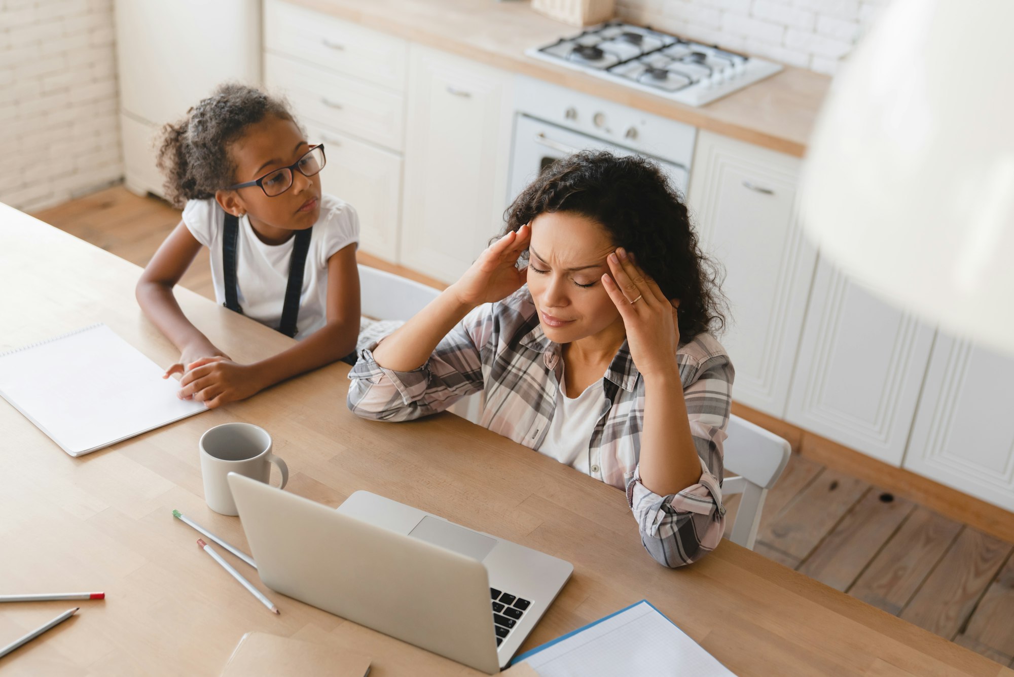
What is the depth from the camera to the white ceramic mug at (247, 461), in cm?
130.5
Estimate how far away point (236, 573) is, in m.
1.187
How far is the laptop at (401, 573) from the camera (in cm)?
107.8
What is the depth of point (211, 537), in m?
1.241
